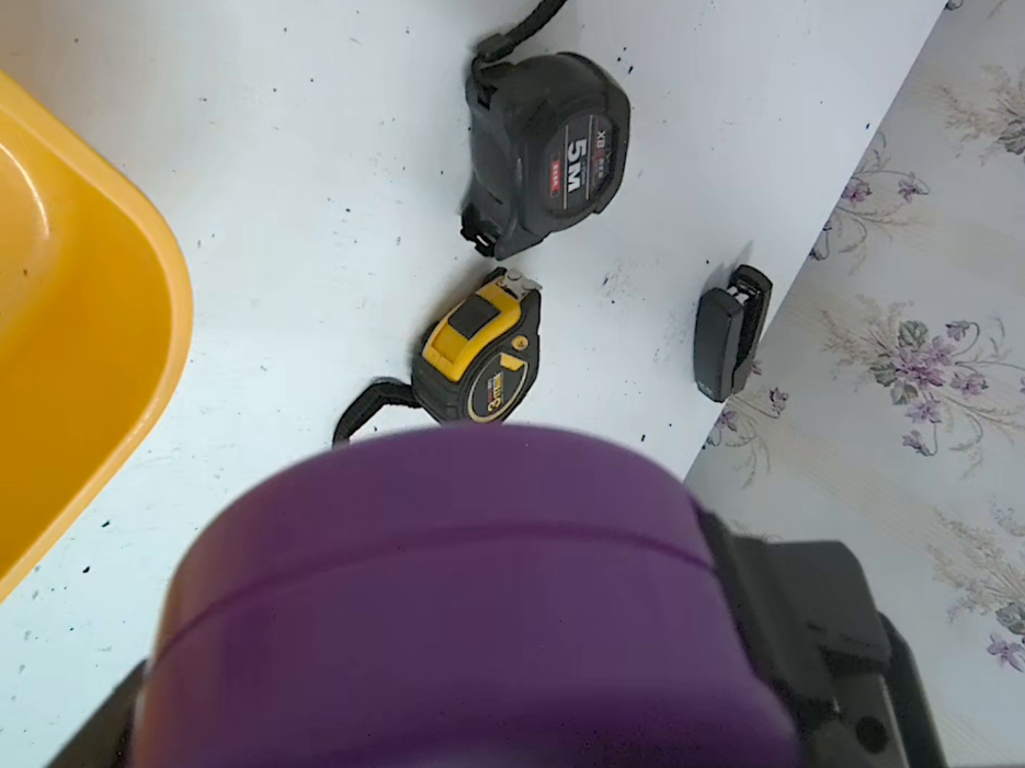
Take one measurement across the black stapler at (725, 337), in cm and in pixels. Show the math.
True size ≈ 10.3 cm
Endpoints: (711, 399), (742, 264)
Apparent size = sqrt((742 - 711)^2 + (399 - 264)^2) = 139 px
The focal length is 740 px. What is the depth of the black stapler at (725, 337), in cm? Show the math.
Distance from the camera = focal length * true size / apparent size = 740 * 10.3 / 139 = 54.8 cm
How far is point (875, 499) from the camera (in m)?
0.654
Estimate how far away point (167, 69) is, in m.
0.221
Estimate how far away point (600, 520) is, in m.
0.073
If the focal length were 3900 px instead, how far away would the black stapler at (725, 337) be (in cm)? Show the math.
Distance from the camera = focal length * true size / apparent size = 3900 * 10.3 / 139 = 289.0 cm
